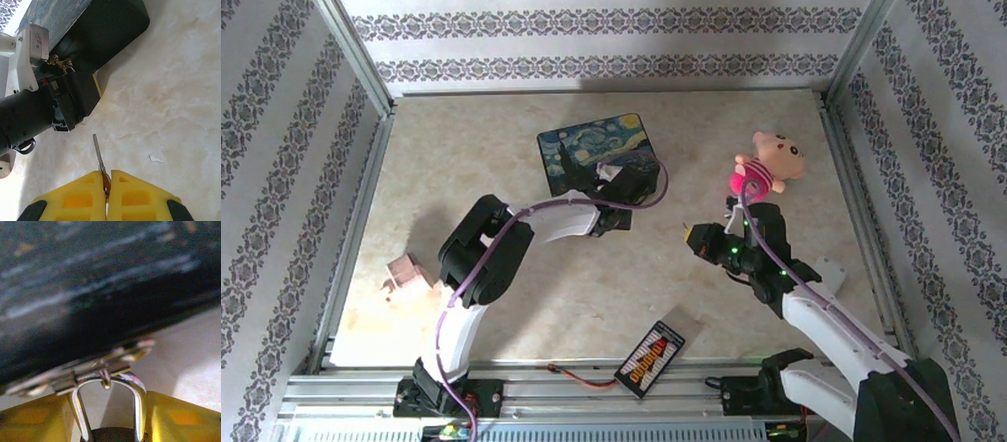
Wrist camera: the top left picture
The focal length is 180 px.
viewer distance to the desk at [194, 92] (inches): 7.3
distance camera to the surface at [24, 37] (inches): 7.8
depth at the surface at [90, 71] (inches): 11.9
